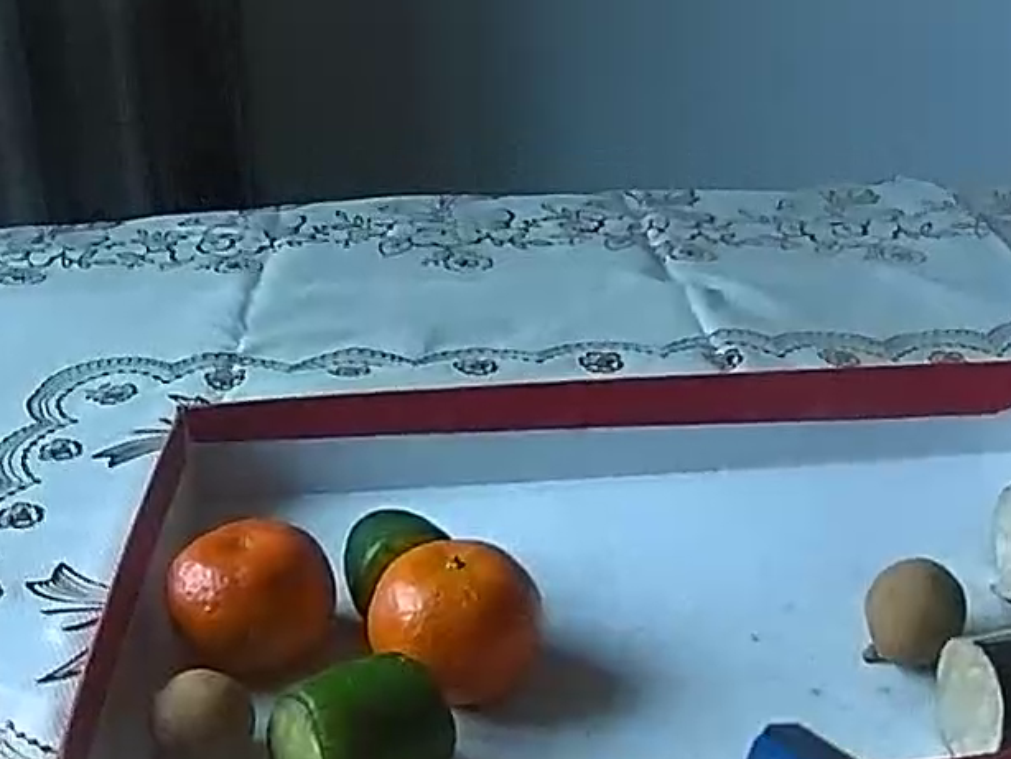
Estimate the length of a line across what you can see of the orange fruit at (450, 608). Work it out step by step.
Real size ~ 4.2 cm
Opposite edges: (387, 566), (531, 663)
Size in the image = sqrt((531 - 387)**2 + (663 - 566)**2) = 174 px
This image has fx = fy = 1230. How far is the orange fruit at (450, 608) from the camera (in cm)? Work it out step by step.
Distance = focal length * real size / size in the image = 1230 * 4.2 / 174 = 29.7 cm
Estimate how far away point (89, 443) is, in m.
0.459
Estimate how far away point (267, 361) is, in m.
0.520
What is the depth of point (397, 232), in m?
0.667
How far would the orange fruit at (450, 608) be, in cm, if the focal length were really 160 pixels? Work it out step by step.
Distance = focal length * real size / size in the image = 160 * 4.2 / 174 = 3.9 cm
